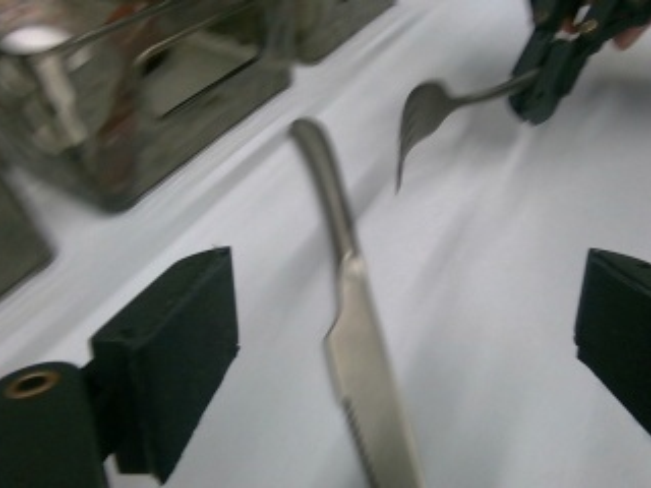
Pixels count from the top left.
Would you say the knife seen at (x=361, y=336) lies more than 200 mm from where the camera is? Write 1 for yes and 0 for no. 0
Of the two, the surface at (x=570, y=45) and the surface at (x=202, y=157), which one is farther back? The surface at (x=202, y=157).
The surface at (x=328, y=436) and the surface at (x=129, y=245): which one is nearer to the camera? The surface at (x=328, y=436).
Let me know the depth of the surface at (x=328, y=303). No need to be exact. 184 mm.
Please tell me the depth of the surface at (x=241, y=281) as seen from the camera. No need to be exact. 191 mm.
Camera distance of the surface at (x=110, y=277)? No need to be exact. 192 mm.
